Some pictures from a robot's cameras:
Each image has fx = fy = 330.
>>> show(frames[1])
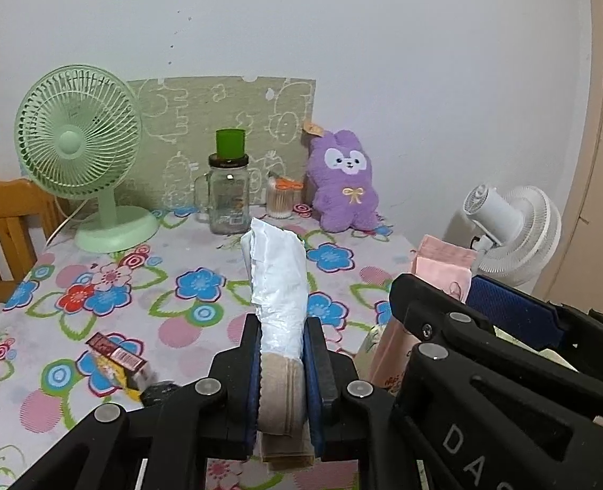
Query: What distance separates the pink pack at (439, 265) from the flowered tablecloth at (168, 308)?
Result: 14.2 inches
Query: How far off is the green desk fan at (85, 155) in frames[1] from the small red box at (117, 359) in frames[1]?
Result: Looks like 11.8 inches.
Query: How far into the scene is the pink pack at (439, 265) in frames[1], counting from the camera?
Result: Roughly 5.3 inches.
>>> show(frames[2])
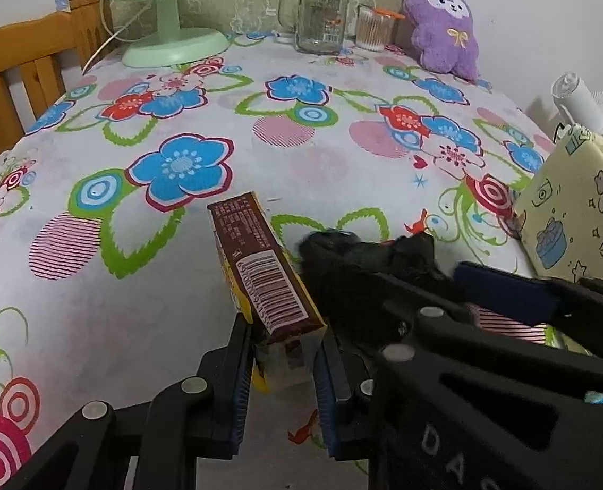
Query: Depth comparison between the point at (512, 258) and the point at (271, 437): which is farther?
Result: I think the point at (512, 258).
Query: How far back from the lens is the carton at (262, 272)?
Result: Looks like 4.3 inches.
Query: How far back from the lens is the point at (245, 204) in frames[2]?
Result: It's 5.2 inches away.
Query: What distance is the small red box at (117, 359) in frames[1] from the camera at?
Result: The small red box at (117, 359) in frames[1] sits about 10.1 inches away.
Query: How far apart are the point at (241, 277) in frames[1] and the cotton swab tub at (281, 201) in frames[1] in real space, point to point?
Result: roughly 9.0 inches
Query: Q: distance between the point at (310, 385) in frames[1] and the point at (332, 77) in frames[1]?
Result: It's about 26.8 inches.
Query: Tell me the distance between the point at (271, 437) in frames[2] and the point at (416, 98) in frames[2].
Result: ~15.4 inches
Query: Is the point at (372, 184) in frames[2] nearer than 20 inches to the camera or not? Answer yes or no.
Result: Yes.
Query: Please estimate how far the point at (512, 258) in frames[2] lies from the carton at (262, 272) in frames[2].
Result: approx 7.5 inches
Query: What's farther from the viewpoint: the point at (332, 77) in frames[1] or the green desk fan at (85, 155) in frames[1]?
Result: The point at (332, 77) in frames[1] is farther.
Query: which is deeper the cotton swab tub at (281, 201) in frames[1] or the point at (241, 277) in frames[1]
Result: the cotton swab tub at (281, 201) in frames[1]
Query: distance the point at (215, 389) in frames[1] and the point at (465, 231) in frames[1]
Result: approx 39.9 inches
